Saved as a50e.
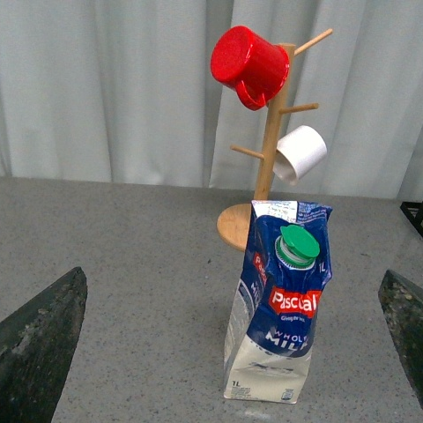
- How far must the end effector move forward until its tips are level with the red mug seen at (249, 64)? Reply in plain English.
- Looks like 34.2 cm.
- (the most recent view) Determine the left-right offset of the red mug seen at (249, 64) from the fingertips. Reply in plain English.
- For the red mug seen at (249, 64): 4.8 cm right.
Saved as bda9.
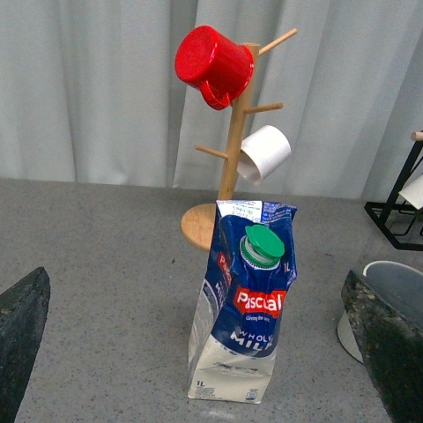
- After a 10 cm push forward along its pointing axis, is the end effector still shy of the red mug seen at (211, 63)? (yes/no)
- Yes
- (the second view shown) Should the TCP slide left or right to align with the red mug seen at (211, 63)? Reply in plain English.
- Going by the photo, right.
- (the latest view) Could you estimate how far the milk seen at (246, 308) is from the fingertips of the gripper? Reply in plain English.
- About 16.7 cm straight-line.
